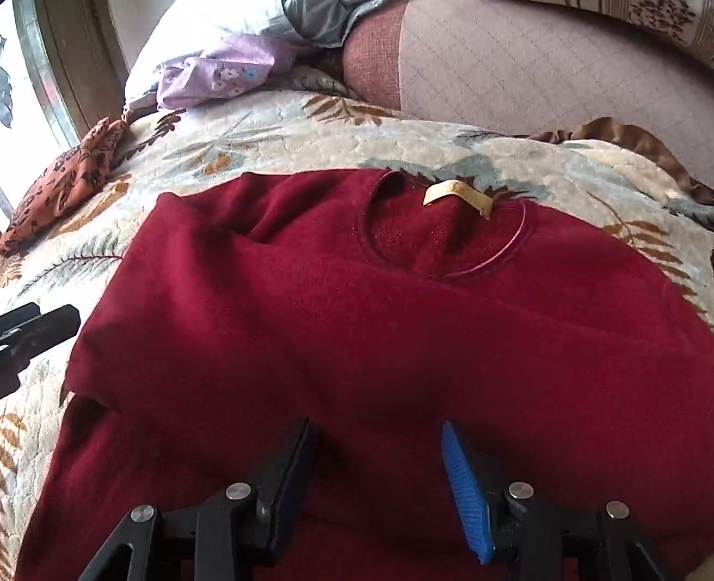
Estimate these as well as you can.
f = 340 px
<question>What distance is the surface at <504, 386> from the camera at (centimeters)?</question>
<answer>12.6 centimeters</answer>
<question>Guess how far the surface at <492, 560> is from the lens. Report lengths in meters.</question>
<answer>0.053 meters</answer>
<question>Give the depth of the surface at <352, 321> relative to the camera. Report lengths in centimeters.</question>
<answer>15.4 centimeters</answer>
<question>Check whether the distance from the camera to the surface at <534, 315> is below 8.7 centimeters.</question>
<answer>no</answer>
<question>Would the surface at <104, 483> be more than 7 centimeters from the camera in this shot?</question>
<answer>yes</answer>
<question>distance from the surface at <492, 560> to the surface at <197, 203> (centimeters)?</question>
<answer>26.0 centimeters</answer>
